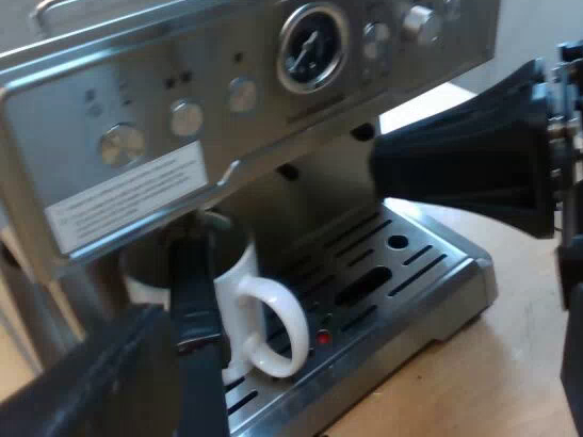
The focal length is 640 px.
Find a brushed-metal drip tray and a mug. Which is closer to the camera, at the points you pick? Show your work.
Brushed-metal drip tray: pixel (385, 282), depth ≈ 50.4 cm
Mug: pixel (242, 290), depth ≈ 38.7 cm
Comparison: 38.7 < 50.4
Closer: mug
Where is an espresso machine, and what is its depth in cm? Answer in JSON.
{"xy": [190, 68], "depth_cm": 27.2}
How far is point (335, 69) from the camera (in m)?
0.33
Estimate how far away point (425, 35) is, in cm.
35.8
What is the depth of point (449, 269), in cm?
51.0
